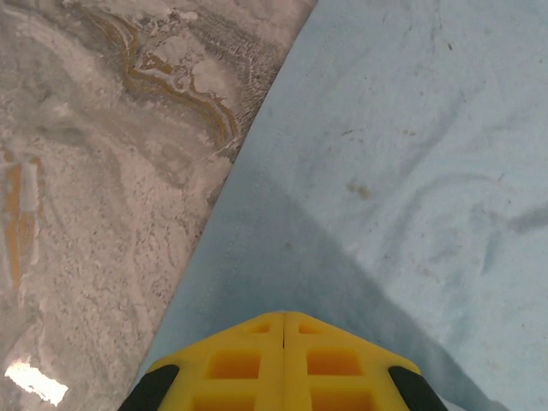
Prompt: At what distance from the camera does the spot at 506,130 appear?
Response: 19.7 cm

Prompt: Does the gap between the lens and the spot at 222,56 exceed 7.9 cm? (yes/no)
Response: Yes

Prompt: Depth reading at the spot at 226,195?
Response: 15.3 cm

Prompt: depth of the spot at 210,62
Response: 15.3 cm

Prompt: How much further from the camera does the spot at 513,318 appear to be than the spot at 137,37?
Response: 4.7 cm

